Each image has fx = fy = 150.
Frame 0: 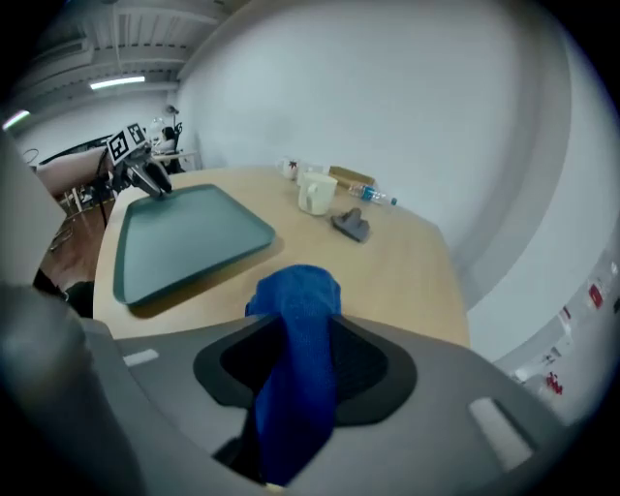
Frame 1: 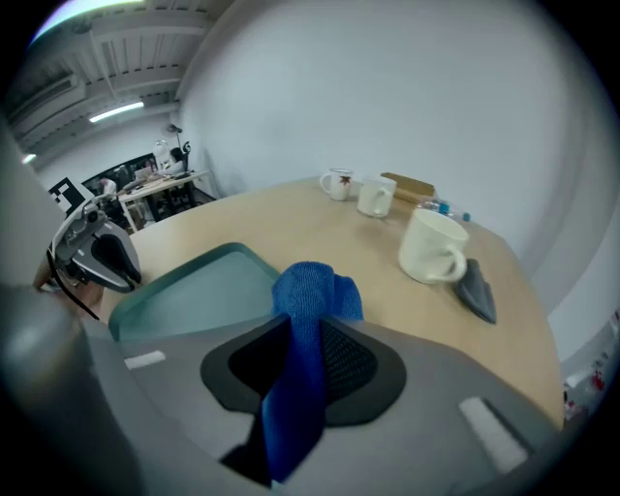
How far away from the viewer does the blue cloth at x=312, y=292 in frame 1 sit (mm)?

around 110 mm

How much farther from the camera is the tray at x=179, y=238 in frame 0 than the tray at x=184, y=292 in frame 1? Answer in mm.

26 mm

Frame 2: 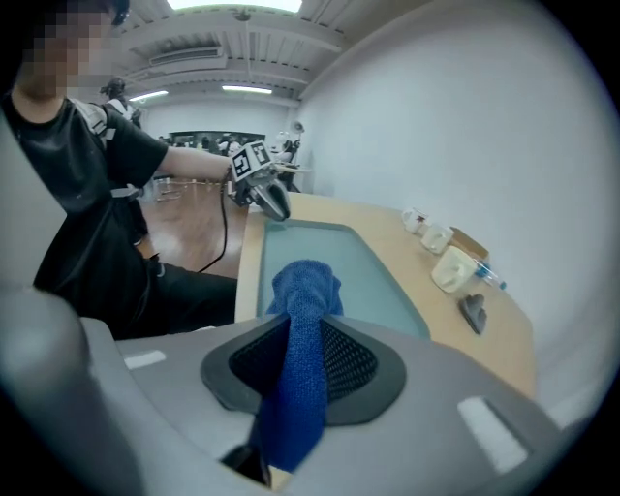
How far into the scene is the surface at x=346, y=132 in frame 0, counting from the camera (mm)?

around 693 mm

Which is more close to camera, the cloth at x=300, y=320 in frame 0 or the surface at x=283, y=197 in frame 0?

the cloth at x=300, y=320 in frame 0

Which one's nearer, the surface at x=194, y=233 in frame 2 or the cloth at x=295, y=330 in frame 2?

the cloth at x=295, y=330 in frame 2

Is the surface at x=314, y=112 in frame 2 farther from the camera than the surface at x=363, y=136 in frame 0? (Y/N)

Y

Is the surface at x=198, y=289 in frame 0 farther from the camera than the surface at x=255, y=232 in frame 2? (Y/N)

N

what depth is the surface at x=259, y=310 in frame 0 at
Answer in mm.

around 111 mm

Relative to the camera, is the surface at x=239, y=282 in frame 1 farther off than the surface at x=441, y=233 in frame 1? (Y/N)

Y

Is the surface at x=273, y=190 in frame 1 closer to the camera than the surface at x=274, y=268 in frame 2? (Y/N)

N

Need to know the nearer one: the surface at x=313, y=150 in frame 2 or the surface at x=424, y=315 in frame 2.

the surface at x=424, y=315 in frame 2

